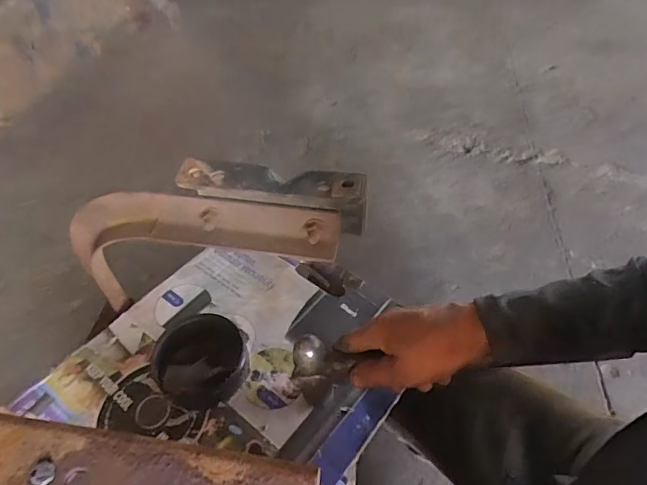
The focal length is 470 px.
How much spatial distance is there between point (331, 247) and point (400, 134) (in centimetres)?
85.6

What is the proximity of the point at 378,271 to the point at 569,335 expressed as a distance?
57.2 centimetres

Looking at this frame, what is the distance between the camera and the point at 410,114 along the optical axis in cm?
126.1

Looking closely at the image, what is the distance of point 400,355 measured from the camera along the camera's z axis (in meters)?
0.407

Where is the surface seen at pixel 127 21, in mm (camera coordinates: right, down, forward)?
(-616, -694, 1462)

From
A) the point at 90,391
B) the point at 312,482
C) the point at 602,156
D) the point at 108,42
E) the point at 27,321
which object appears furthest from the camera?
the point at 108,42

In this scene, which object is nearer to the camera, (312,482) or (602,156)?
(312,482)

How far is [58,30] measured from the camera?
1203 millimetres

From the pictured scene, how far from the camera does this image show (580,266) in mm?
959

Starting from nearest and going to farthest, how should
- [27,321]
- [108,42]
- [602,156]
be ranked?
[27,321]
[602,156]
[108,42]

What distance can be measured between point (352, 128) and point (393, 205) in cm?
30.7

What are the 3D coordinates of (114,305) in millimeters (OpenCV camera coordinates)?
(-267, 81, 596)

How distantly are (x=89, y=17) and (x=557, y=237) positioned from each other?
1.357 meters

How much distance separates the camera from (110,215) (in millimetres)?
496

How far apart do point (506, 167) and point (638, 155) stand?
329mm

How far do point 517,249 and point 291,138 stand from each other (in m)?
0.690

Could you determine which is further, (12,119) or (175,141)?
(175,141)

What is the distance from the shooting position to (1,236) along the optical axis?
112.9cm

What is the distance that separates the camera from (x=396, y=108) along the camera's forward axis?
47.55 inches

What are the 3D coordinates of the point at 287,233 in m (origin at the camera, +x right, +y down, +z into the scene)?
(-0.035, -0.009, 0.454)

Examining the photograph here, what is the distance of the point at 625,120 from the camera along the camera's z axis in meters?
1.332

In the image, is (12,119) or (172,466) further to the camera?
(12,119)

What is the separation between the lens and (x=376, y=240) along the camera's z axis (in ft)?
3.244
